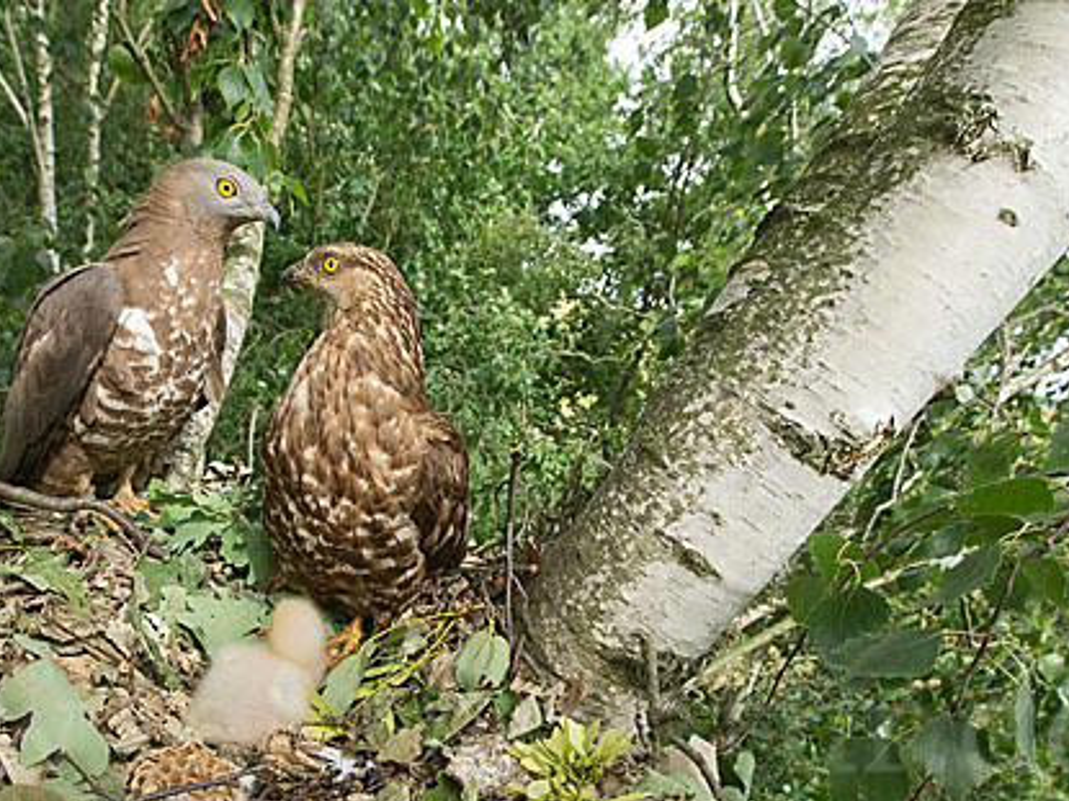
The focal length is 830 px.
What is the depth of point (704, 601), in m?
0.646
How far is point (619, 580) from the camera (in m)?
0.662
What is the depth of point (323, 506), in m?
0.870
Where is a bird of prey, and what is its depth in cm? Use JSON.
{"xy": [364, 449], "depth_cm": 87.1}
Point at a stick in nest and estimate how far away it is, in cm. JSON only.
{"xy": [47, 500], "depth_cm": 81.5}
